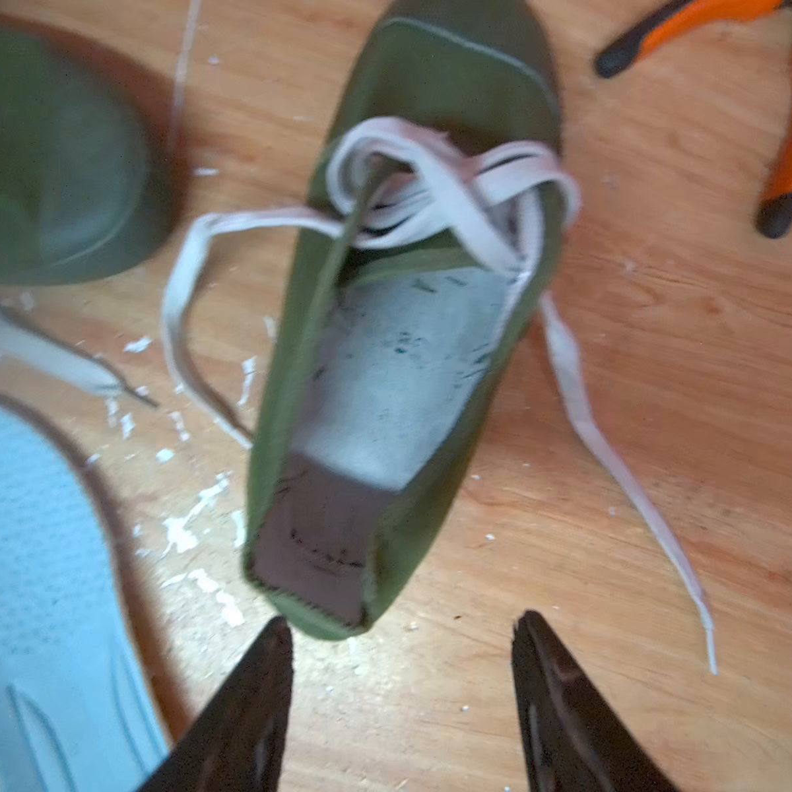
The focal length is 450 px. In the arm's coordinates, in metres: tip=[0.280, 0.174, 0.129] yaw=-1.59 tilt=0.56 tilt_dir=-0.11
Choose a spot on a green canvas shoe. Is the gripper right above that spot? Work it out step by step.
Green canvas shoe: pixel (389, 371)
Where the gripper would land: (399, 558)
Offset right in the image: about -0.004 m
Offset up in the image: about 0.067 m
Image right, in the arm's axes = (cos(yaw), sin(yaw)) = (cos(-1.59), sin(-1.59)) = (-0.019, -1.000)
Image up, in the arm's axes = (-sin(yaw), cos(yaw)) = (1.000, -0.019)
Move = offset right * image right + offset up * image up = -0.004 * (-0.019, -1.000) + 0.067 * (1.000, -0.019) = (0.067, 0.003) m
New position = tip + move = (0.280, 0.174) + (0.067, 0.003) = (0.347, 0.177) m
Distance to move = sqrt(0.067^2 + 0.003^2) = 0.067 m
Lined up (within 0.02 m)? 0.067 >= 0.02, so no
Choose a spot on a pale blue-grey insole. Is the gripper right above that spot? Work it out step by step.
Pale blue-grey insole: pixel (6, 569)
Where the gripper would land: (399, 558)
Offset right in the image: about -0.174 m
Offset up in the image: about -0.017 m
Image right, in the arm's axes = (cos(yaw), sin(yaw)) = (cos(-1.59), sin(-1.59)) = (-0.019, -1.000)
Image up, in the arm's axes = (-sin(yaw), cos(yaw)) = (1.000, -0.019)
Move = offset right * image right + offset up * image up = -0.174 * (-0.019, -1.000) + (-0.017) * (1.000, -0.019) = (-0.014, 0.174) m
New position = tip + move = (0.280, 0.174) + (-0.014, 0.174) = (0.266, 0.348) m
Distance to move = sqrt((-0.014)^2 + 0.174^2) = 0.175 m
Lined up (within 0.02 m)? 0.175 >= 0.02, so no
